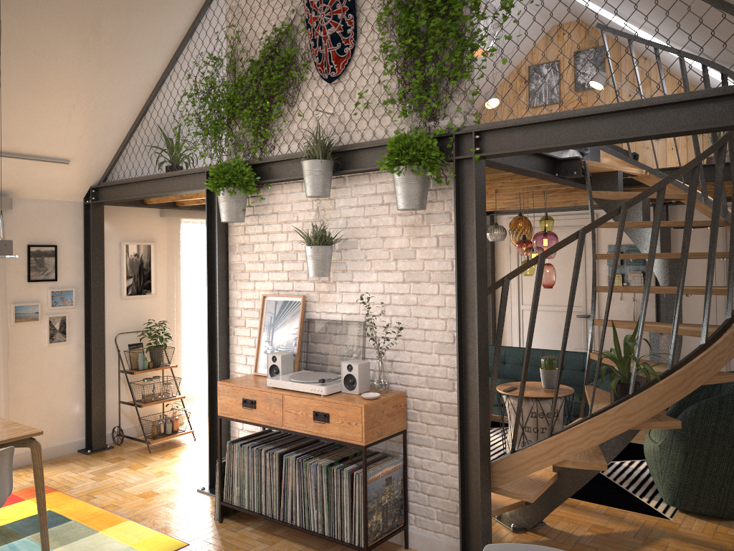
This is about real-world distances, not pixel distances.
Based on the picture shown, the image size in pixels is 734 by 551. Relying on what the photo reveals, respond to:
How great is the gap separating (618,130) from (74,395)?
531 cm

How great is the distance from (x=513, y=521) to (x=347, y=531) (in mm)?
1247

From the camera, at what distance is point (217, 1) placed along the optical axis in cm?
502

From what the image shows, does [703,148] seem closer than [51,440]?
No

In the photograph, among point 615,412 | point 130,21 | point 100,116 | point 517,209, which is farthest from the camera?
point 517,209

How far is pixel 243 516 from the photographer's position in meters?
4.43

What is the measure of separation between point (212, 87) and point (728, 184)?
448 cm

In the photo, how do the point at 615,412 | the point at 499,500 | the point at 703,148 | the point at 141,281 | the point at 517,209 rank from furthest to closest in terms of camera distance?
the point at 517,209 > the point at 703,148 > the point at 141,281 > the point at 499,500 > the point at 615,412

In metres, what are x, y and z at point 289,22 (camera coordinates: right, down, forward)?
(-0.56, -1.63, 4.58)

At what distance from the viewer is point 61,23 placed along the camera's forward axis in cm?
458

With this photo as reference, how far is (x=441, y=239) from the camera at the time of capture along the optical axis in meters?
3.81

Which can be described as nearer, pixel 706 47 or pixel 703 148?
pixel 706 47

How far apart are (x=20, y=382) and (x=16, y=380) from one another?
4cm

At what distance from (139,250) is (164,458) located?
82.9 inches

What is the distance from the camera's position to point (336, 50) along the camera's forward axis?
4218 millimetres

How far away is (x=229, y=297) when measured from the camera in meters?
4.98

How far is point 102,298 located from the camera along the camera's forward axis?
6080mm

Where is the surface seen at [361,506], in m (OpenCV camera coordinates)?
(-0.03, 1.46, 3.61)

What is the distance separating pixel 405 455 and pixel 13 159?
4.01m

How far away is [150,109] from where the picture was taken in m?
5.67

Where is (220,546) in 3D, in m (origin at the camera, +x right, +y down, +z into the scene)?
(-0.92, 1.86, 3.97)

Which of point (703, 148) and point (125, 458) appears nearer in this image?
point (125, 458)

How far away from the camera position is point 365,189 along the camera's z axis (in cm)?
415
